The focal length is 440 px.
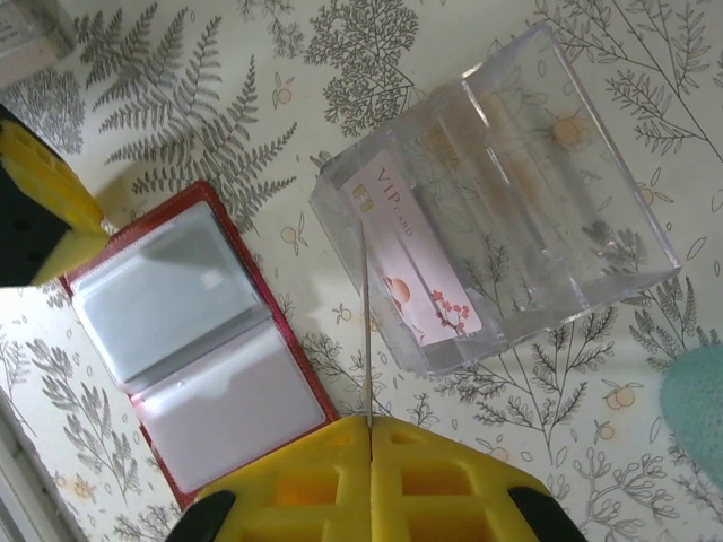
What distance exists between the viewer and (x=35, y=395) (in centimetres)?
26.2

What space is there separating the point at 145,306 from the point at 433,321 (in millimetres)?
153

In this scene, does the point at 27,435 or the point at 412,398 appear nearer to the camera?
the point at 412,398

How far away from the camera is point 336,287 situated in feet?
0.77

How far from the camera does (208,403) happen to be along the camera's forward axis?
0.24 meters

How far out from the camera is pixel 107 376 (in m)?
0.26

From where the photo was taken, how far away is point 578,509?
0.23 metres

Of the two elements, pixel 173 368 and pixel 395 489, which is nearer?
pixel 395 489

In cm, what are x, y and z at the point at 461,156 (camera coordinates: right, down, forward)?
(4.9, -5.8, 22.3)

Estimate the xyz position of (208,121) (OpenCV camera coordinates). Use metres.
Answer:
(-0.085, -0.081, 0.239)

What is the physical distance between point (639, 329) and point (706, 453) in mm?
63

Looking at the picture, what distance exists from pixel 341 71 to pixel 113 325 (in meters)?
0.18

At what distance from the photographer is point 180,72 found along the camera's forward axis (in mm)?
240

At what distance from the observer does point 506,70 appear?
0.22m

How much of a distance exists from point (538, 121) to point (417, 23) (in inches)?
3.10

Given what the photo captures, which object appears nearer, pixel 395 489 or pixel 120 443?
pixel 395 489

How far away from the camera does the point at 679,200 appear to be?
0.693 feet

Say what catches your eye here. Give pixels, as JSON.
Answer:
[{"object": "clear box", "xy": [565, 169]}, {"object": "thin card", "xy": [364, 317]}]
